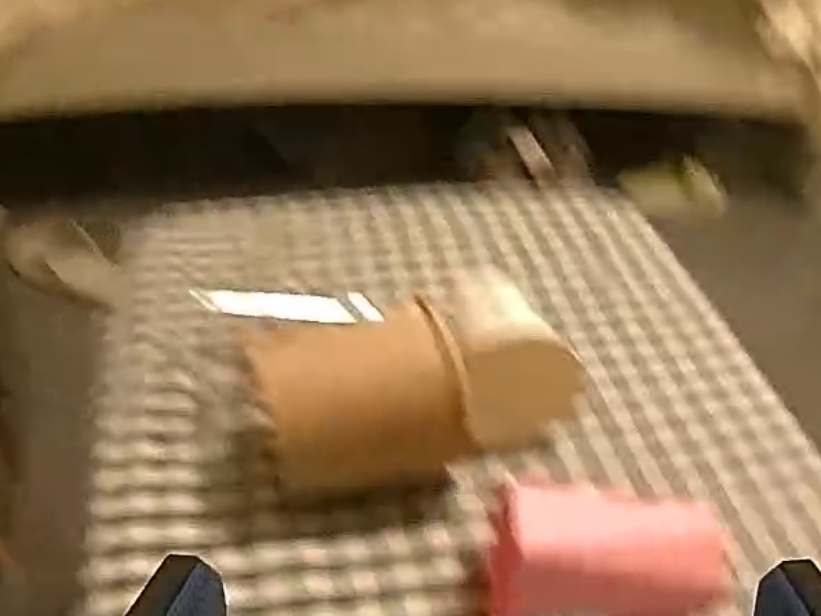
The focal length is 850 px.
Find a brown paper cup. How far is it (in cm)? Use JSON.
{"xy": [362, 401], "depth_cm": 37.0}
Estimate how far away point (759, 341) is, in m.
1.439
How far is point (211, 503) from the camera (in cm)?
39.3
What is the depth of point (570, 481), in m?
0.434
